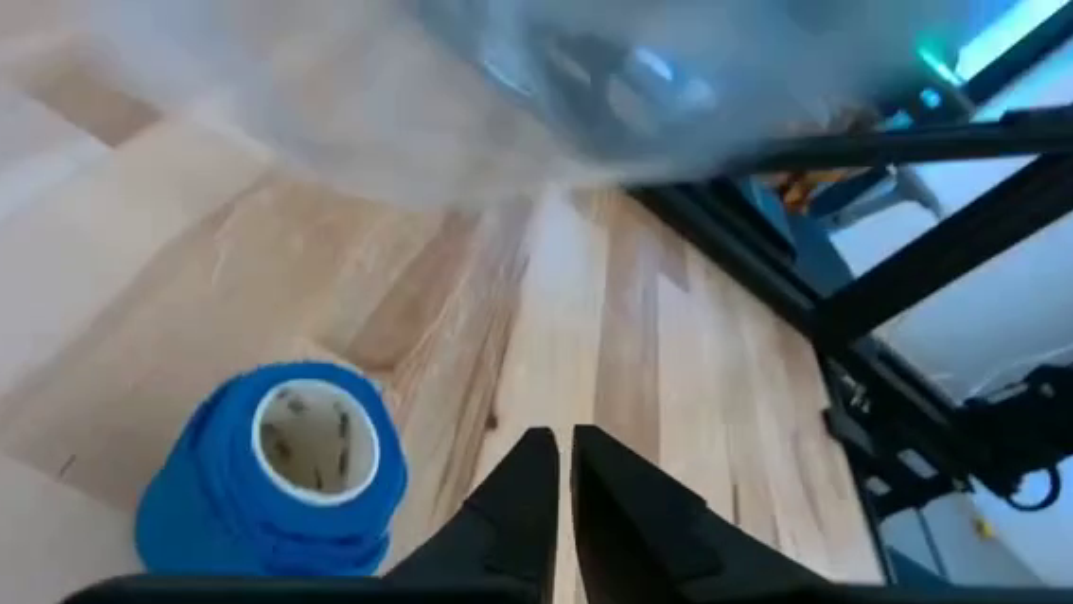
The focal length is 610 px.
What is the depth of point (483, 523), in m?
0.069
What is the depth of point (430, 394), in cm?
24.2
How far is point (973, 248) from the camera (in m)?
0.450
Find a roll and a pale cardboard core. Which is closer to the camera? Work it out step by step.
Roll: pixel (277, 491), depth ≈ 12.5 cm
Pale cardboard core: pixel (315, 432), depth ≈ 14.9 cm
Depths: 12.5 < 14.9
Answer: roll
